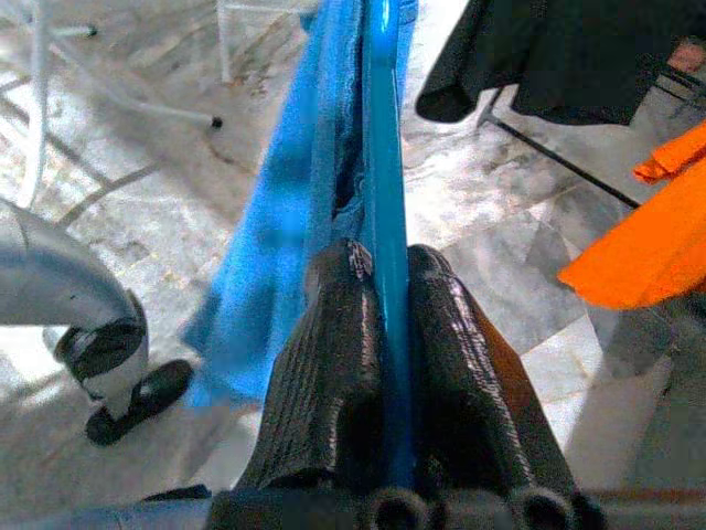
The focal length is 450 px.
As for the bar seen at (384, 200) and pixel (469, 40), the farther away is pixel (469, 40).
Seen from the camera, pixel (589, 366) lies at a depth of 91.5 cm.
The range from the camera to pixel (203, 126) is 110.0 cm.
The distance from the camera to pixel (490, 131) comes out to 126.5 cm.
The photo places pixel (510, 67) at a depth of 72.3 cm.
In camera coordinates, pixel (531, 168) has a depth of 121.0 cm.
